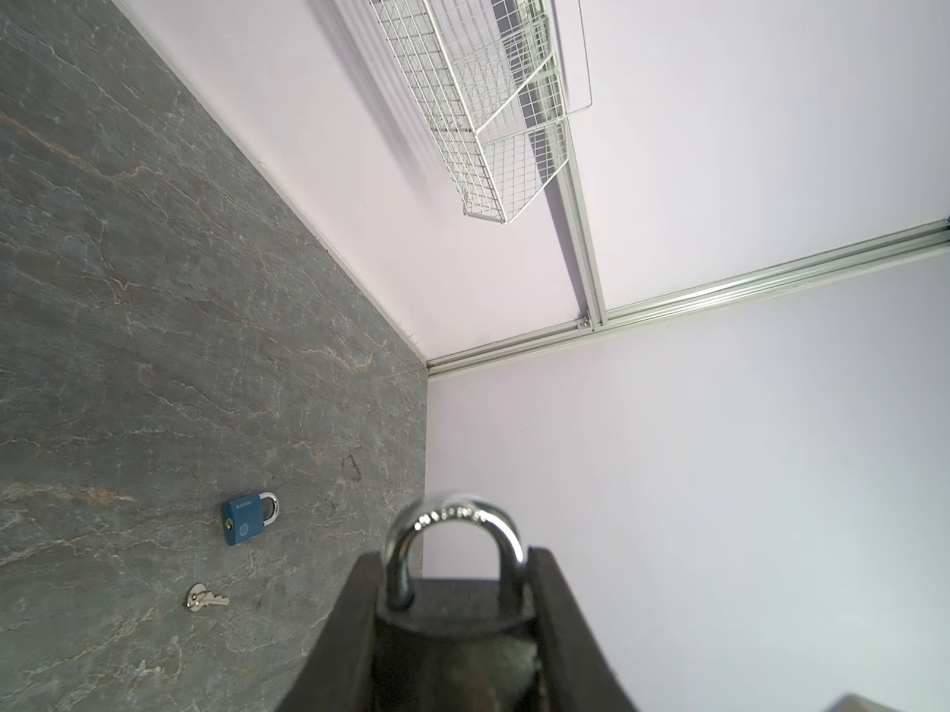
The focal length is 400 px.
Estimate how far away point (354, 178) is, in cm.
60.0
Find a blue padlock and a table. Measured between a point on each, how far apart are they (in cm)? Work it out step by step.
Blue padlock: at (250, 517), depth: about 39.6 cm
Table: at (23, 309), depth: about 28.2 cm
Offset across the image: about 21.0 cm
Depth offset = 39.6 - 28.2 = 11.4 cm
Distance = sqrt(offset across the image^2 + depth offset^2) = sqrt(21.0^2 + 11.4^2) = 23.9 cm
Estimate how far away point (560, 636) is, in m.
0.069
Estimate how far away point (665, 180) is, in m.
0.595
